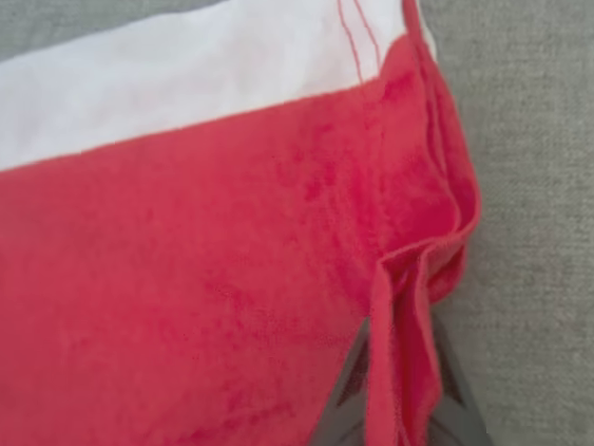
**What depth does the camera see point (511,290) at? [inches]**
3.5 in or so.

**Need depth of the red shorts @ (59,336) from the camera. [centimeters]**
Roughly 11.2 cm from the viewpoint.

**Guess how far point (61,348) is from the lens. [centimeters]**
Estimated at 11.1 cm.

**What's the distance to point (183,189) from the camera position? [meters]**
Maybe 0.118 m.

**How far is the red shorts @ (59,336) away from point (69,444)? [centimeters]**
Around 2.1 cm.

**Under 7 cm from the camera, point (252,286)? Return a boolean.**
False

